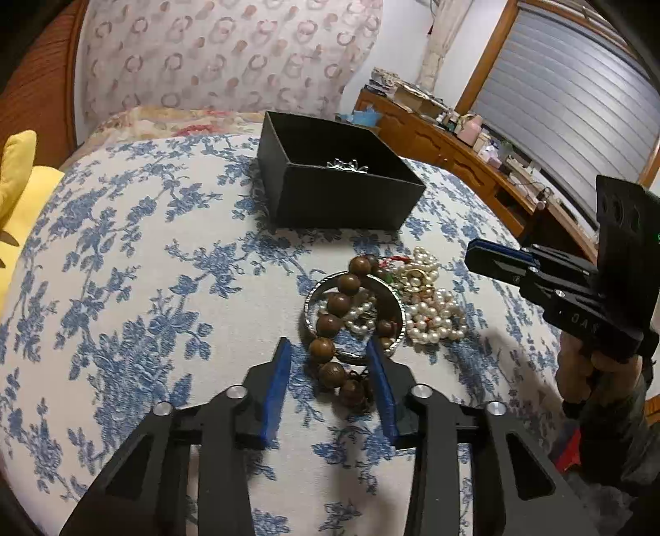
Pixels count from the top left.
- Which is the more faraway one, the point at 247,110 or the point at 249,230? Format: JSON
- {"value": "point at 247,110"}
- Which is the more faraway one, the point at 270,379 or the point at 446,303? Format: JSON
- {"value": "point at 446,303"}
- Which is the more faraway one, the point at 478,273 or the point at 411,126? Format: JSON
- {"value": "point at 411,126"}
